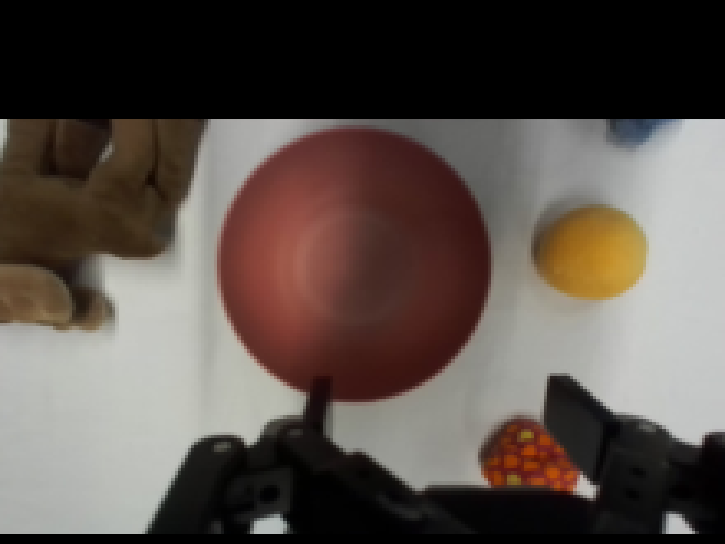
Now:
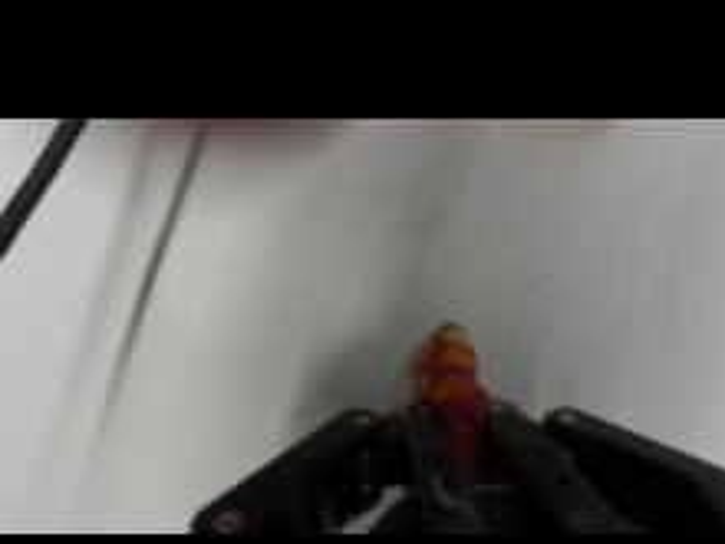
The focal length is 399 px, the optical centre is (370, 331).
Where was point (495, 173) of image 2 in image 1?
[532, 340]
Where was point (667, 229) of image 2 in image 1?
[642, 346]
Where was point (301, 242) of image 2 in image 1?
[428, 401]
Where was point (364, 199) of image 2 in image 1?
[458, 372]
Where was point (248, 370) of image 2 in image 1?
[412, 469]
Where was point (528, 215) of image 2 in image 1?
[555, 359]
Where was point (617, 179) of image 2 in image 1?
[607, 326]
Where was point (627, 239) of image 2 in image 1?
[618, 358]
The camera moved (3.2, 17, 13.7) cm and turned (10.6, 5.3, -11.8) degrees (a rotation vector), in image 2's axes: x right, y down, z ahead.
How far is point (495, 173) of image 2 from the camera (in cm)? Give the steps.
In image 1: (532, 340)
Lens distortion: small
With the camera's turn undone = (532, 340) rotated by (-10.6, -5.3, 11.8) degrees = (482, 443)
Parallax in y = 443 - 173 = 270 px
Pixels from centre = 443 - 331 = 112 px
Depth = (focal length × move down - pixels from centre × move ahead) / parallax = (399 × 17 - 112 × 13.7) / 270 = (6783 - 1534.4) / 270 = 5248.6 / 270 = 19.4 cm
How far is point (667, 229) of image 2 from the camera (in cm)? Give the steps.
In image 1: (642, 346)
Lens distortion: small
With the camera's turn undone = (642, 346) rotated by (-10.6, -5.3, 11.8) degrees = (584, 469)
Parallax in y = 469 - 229 = 240 px
Pixels from centre = 469 - 331 = 138 px
Depth = (focal length × move down - pixels from centre × move ahead) / parallax = (399 × 17 - 138 × 13.7) / 240 = (6783 - 1890.6) / 240 = 4892.4 / 240 = 20.4 cm
